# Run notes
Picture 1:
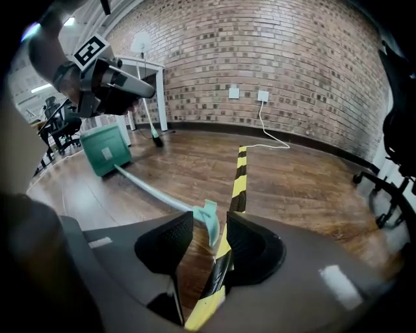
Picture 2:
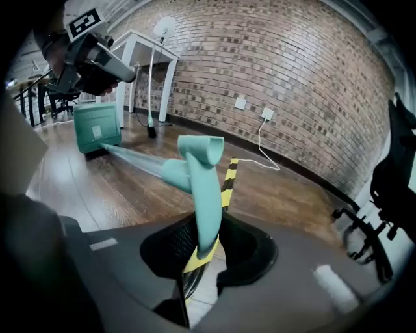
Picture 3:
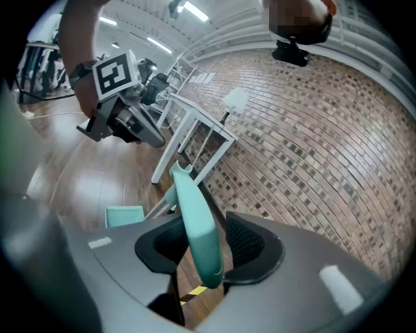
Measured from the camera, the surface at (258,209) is 72.5 centimeters away.
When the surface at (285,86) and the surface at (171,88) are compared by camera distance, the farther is the surface at (171,88).
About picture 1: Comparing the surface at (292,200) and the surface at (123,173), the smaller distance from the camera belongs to the surface at (292,200).
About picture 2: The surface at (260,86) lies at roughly 64.5 centimeters from the camera.
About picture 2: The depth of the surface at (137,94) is 102.7 centimeters.
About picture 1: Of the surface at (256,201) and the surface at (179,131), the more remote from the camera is the surface at (179,131).
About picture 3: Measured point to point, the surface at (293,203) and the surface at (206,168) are 88.5 centimeters apart.
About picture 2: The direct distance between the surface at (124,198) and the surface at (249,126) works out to 94.6 centimeters.
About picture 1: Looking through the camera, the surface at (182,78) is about 78.3 centimeters away.
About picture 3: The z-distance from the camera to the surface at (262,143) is 81.0 centimeters.
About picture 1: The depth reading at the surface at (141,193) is 28.1 centimeters.
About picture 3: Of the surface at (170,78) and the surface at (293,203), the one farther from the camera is the surface at (170,78).
